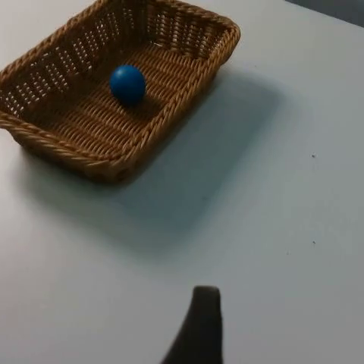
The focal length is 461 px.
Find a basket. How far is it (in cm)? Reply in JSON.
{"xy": [45, 139], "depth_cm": 45.3}
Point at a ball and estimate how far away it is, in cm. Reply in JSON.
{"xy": [128, 84], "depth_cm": 54.4}
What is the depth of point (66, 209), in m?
0.479
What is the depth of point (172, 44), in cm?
64.4
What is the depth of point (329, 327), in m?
0.407
